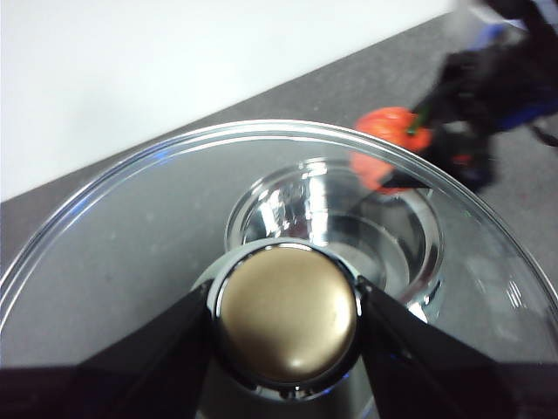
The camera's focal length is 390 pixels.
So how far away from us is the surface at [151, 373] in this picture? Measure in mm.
78 millimeters.
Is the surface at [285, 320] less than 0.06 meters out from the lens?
No.
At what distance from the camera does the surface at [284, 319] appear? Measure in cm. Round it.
11 centimeters.
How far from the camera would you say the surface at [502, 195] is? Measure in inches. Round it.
24 inches.
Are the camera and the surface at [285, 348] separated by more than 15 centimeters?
No.
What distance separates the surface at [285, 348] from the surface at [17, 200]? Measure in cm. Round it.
79 centimeters.
